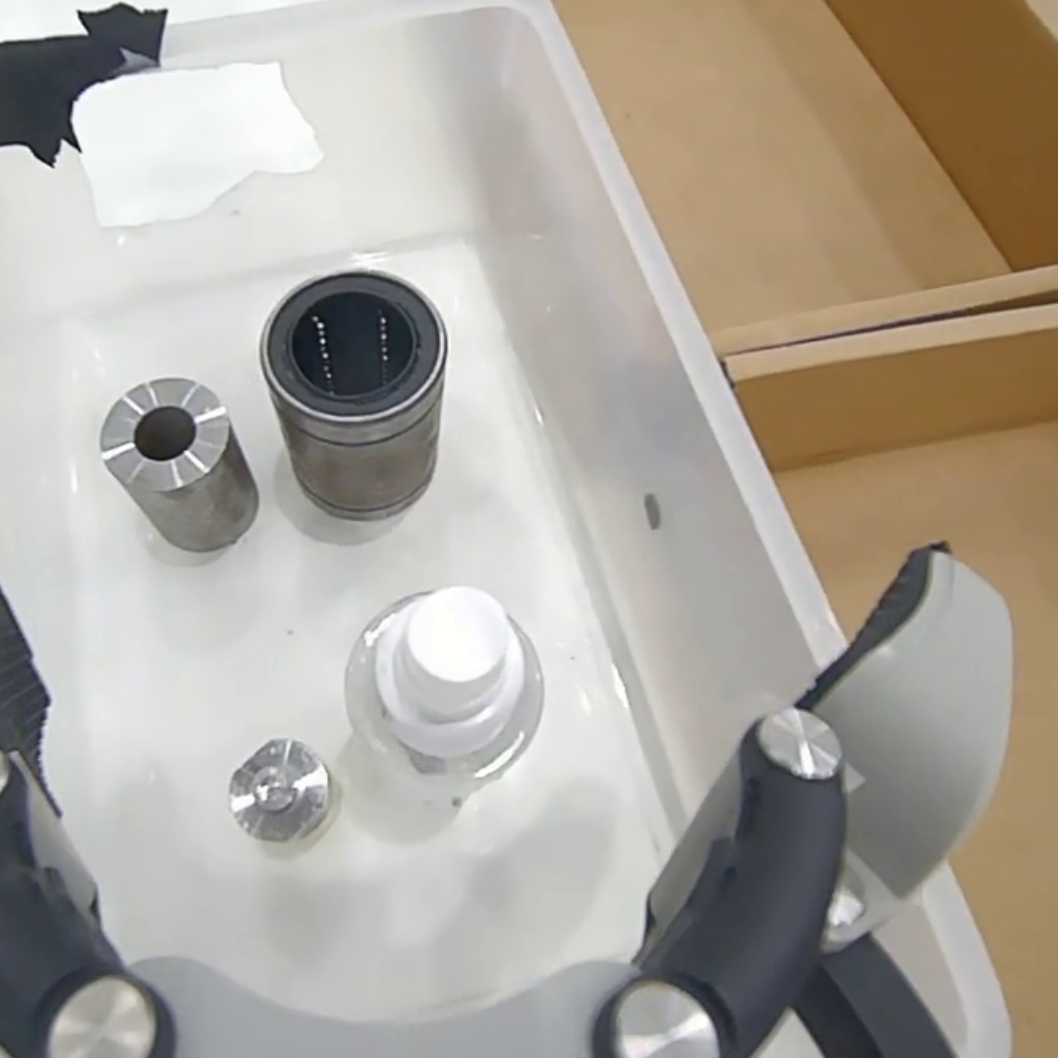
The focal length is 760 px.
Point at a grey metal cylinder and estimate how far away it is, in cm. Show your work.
Location: (167, 433)
Opposite edges: (128, 393), (245, 533)
Apparent size = sqrt((245 - 128)^2 + (533 - 393)^2) = 182 px
Physical size ≈ 5.8 cm
Distance = focal length * physical size / apparent size = 760 * 5.8 / 182 = 24.2 cm
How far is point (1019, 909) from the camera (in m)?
0.215
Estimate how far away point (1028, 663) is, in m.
0.243
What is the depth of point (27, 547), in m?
0.257
